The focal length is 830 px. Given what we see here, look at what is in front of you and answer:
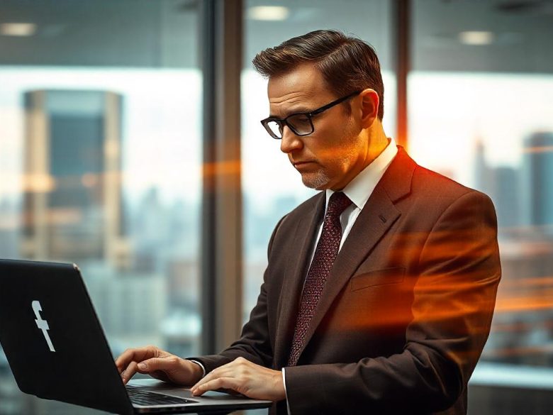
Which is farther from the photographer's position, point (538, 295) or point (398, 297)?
point (538, 295)

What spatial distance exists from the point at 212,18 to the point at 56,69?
73cm

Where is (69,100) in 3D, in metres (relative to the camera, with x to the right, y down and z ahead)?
(-0.86, -0.44, 3.40)

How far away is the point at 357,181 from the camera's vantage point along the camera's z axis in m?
1.94

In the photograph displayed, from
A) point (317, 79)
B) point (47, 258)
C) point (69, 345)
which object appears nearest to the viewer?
point (69, 345)

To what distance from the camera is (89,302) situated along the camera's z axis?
1.47m

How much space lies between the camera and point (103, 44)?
3.49 metres

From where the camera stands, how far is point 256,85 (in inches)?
144

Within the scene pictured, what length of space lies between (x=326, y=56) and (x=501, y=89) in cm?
226

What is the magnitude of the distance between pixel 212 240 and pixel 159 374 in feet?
5.94

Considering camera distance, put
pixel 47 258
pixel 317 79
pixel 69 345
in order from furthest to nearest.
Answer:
pixel 47 258
pixel 317 79
pixel 69 345

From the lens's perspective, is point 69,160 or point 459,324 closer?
point 459,324

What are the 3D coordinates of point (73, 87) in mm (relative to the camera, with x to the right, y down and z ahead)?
(-843, -498, 3415)

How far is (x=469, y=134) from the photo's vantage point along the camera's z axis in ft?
12.7

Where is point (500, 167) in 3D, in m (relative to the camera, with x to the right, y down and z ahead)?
(1.05, -0.19, 3.92)

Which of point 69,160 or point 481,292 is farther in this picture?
point 69,160

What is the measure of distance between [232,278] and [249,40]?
1.06m

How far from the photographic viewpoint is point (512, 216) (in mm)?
3940

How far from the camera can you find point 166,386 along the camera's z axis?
185cm

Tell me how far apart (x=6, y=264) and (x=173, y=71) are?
6.95 ft

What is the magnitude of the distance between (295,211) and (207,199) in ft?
4.89

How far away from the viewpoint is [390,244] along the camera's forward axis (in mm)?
1785

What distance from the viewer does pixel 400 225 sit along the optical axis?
1795mm
